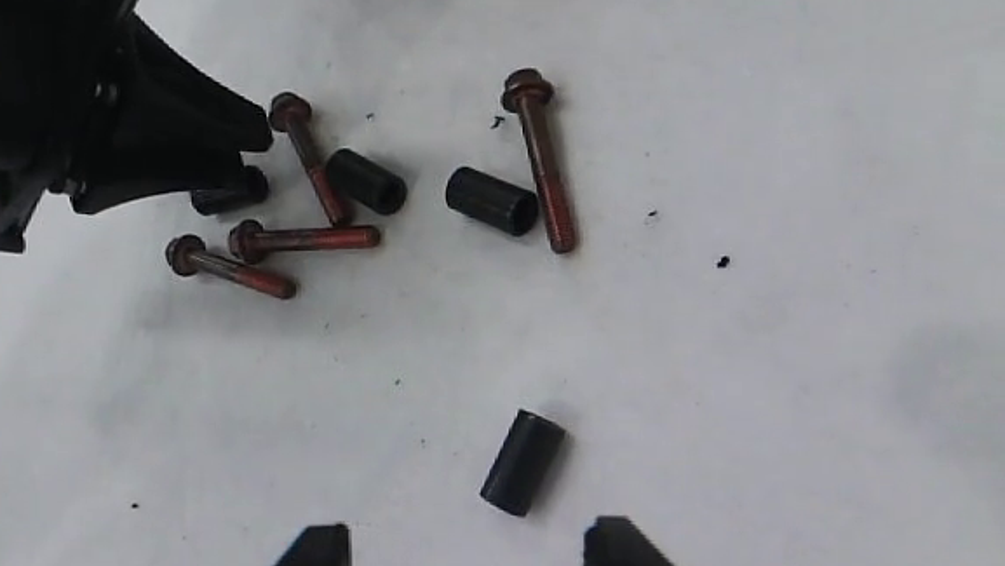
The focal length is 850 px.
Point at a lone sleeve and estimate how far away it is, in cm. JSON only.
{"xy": [521, 462], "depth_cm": 29.1}
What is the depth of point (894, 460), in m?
0.251
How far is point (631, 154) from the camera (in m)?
0.318
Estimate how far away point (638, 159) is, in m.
0.316
